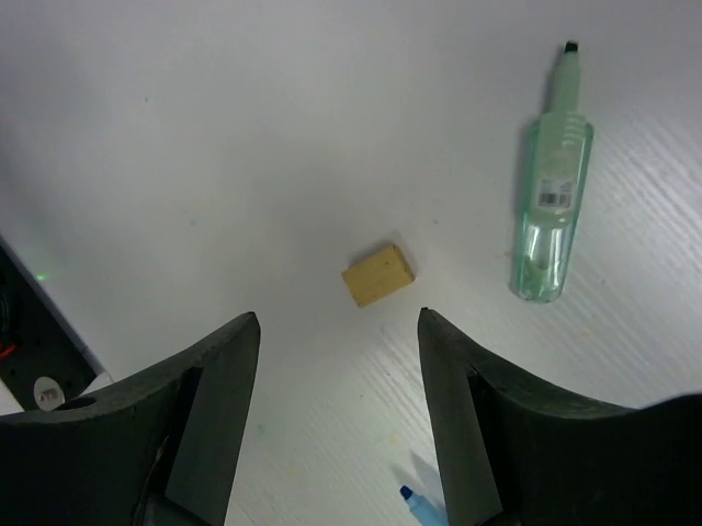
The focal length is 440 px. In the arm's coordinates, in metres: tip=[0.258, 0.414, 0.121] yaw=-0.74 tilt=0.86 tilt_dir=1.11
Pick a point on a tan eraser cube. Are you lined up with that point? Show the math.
Tan eraser cube: at (378, 274)
Spot straight below the gripper: (389, 294)
Gap right in the picture ≈ -0.005 m
Gap up in the picture ≈ 0.010 m
Picture right, in the arm's axes = (cos(yaw), sin(yaw)) = (cos(-0.74), sin(-0.74)) = (0.738, -0.674)
Picture up, in the arm's axes = (-sin(yaw), cos(yaw)) = (0.674, 0.738)
Move = gap right × picture right + gap up × picture up = -0.005 × (0.738, -0.674) + 0.010 × (0.674, 0.738) = (0.003, 0.011) m
New position = tip + move = (0.258, 0.414) + (0.003, 0.011) = (0.261, 0.425) m
Length of the move = √(0.003² + 0.011²) = 0.011 m
Lined up (within 0.02 m)? 0.011 < 0.02, so yes
